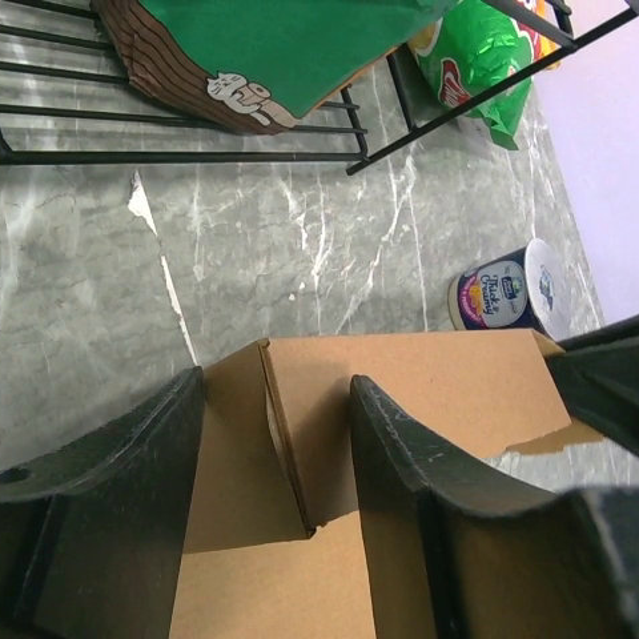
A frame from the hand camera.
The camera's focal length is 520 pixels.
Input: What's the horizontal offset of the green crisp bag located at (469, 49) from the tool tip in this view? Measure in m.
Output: Right 0.113 m
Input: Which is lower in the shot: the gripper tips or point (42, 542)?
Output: Point (42, 542)
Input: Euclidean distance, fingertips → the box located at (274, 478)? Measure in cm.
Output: 2.7 cm
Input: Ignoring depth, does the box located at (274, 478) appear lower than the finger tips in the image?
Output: Yes
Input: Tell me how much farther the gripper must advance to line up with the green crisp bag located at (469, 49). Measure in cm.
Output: 26.8 cm
